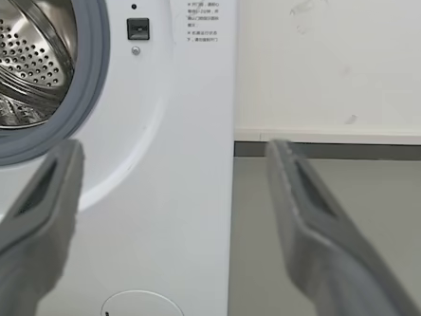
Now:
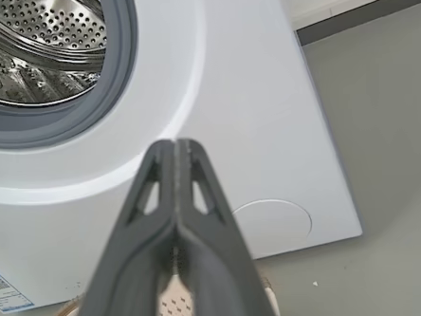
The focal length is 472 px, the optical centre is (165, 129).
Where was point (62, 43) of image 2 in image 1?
[12, 67]
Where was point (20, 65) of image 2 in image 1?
out of view
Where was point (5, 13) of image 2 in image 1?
out of view
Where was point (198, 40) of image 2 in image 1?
[150, 126]
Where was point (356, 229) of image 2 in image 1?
out of view
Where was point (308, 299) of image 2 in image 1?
out of view
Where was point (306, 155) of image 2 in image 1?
[204, 263]
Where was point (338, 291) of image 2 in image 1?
out of view
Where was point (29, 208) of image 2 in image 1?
out of view
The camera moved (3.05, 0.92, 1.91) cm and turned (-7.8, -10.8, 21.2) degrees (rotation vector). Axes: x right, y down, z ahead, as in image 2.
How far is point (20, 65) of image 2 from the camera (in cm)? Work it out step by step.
In image 1: out of view, so can't triangulate
Depth ≈ 88.8 cm
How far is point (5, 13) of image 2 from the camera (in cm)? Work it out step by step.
In image 1: out of view, so can't triangulate
Depth ≈ 89.8 cm
